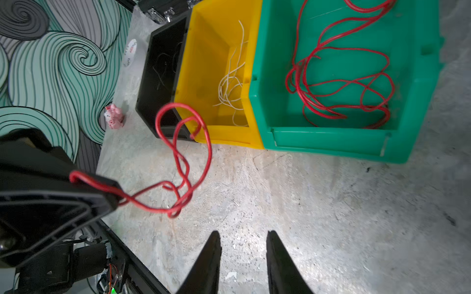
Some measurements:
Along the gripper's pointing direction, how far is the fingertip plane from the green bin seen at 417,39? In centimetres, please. roughly 4.9 cm
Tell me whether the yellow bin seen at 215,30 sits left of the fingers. yep
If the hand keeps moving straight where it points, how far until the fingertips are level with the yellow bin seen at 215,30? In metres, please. roughly 0.237 m
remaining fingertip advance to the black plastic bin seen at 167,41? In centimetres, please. roughly 29.5 cm
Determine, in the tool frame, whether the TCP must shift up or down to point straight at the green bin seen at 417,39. up
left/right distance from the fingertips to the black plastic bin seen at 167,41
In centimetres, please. left by 13.4 cm
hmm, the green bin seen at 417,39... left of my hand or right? right
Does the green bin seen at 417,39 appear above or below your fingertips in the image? above
